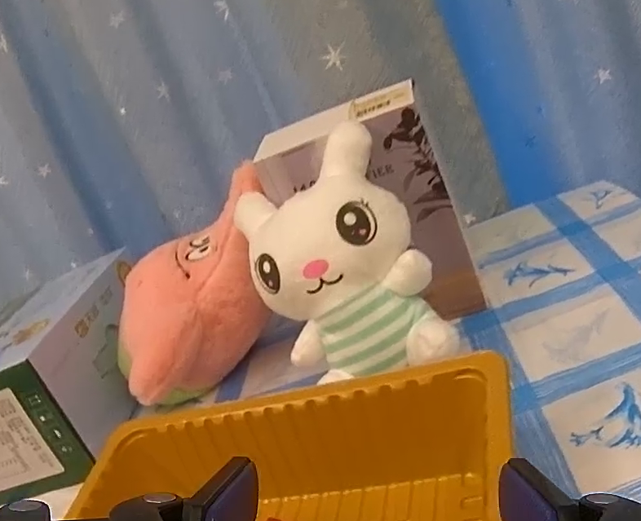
What is the Euclidean distance between the spot at (234, 143) and the spot at (297, 96)? Answer in centimetres. No need to be exact. 14 centimeters
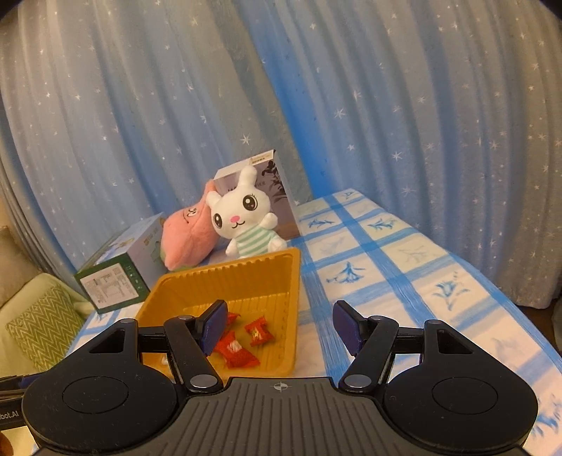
What is the Euclidean distance between the spot at (264, 23) and the spot at (465, 115)? Answer in centimetres. No need to be exact. 64 centimeters
